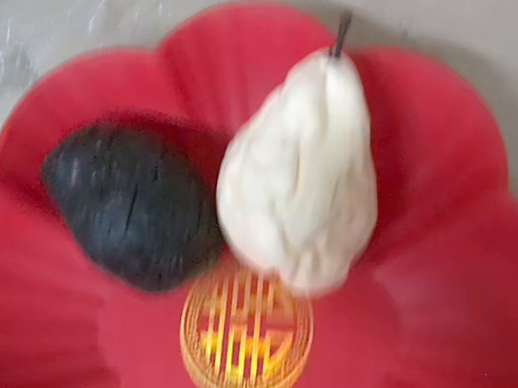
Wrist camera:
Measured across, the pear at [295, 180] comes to 5.8 cm.
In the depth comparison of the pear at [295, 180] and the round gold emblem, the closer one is the pear.
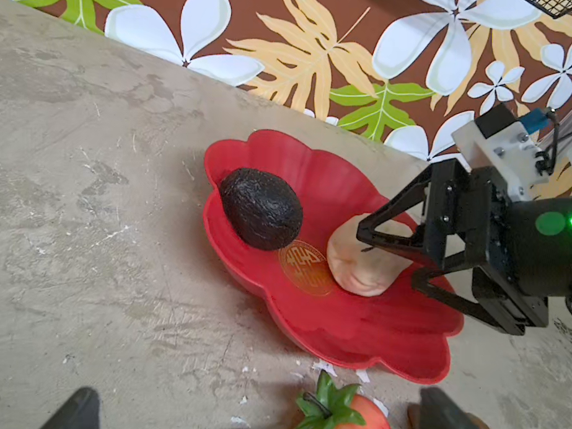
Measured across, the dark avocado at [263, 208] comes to 5.9 cm.
